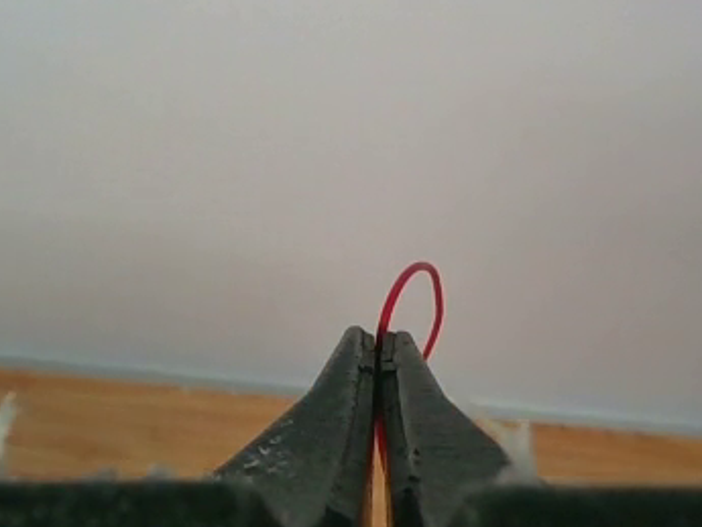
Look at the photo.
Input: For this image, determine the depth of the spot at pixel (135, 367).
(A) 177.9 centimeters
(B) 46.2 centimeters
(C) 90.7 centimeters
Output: (C)
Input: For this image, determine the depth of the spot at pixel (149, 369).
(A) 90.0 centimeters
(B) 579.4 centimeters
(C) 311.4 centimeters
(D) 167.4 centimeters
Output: (A)
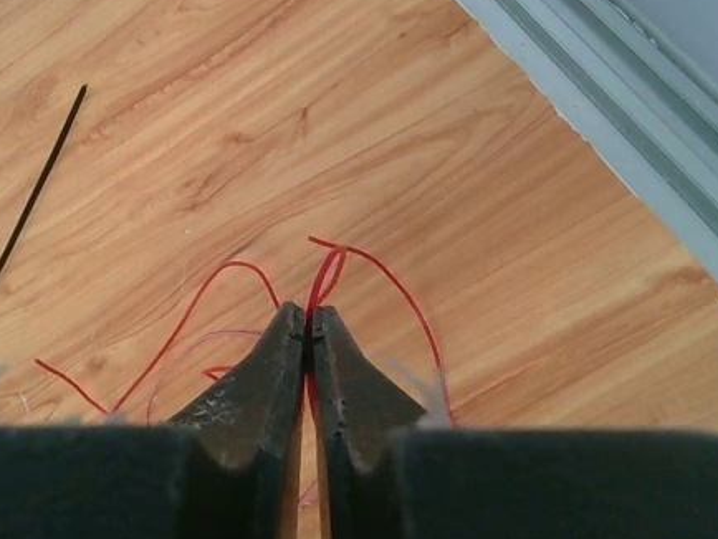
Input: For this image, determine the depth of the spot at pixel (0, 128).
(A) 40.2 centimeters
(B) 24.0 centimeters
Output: (A)
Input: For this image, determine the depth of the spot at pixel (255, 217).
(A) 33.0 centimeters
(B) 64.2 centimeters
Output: (A)
